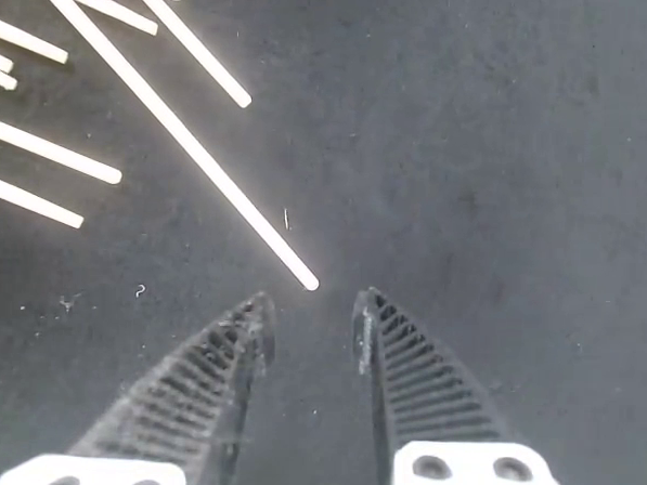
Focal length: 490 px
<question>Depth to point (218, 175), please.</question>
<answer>About 20.0 centimetres from the camera.</answer>
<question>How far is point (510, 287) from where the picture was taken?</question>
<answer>24.1 centimetres, roughly.</answer>
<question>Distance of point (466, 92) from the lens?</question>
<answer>That's 23.1 centimetres.</answer>
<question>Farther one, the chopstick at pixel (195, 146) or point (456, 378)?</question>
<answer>The chopstick at pixel (195, 146), it's more distant.</answer>
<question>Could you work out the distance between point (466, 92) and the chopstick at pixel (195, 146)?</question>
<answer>About 12.7 centimetres.</answer>
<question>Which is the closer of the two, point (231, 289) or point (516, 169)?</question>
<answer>I'd say point (231, 289).</answer>
